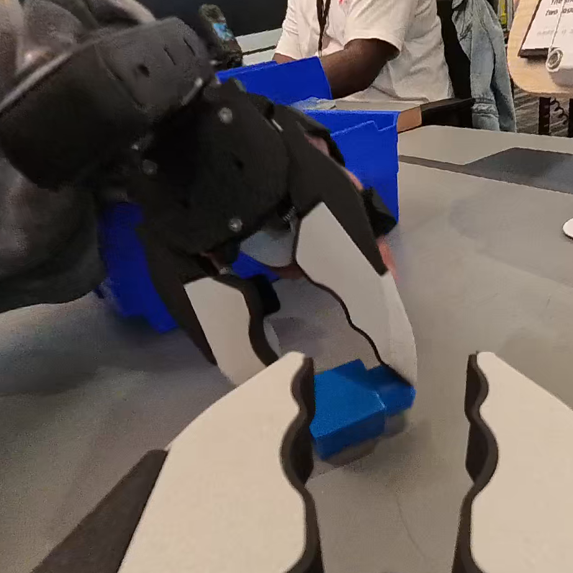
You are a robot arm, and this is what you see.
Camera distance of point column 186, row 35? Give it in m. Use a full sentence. Measured from the camera, point column 186, row 35 is 0.234m away.
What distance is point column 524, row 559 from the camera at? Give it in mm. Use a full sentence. Seen from the camera, point column 524, row 559 lies at a depth of 60mm.
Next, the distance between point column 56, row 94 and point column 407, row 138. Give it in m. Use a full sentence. The actual distance between point column 56, row 94 and point column 407, row 138 is close to 0.797m.
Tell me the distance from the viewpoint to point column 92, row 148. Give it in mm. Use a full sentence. From the lens, point column 92, row 148 is about 168mm away.
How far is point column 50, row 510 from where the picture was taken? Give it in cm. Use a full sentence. In camera coordinates, point column 50, row 510 has a depth of 27.5cm.
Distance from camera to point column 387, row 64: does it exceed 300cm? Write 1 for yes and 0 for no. 0
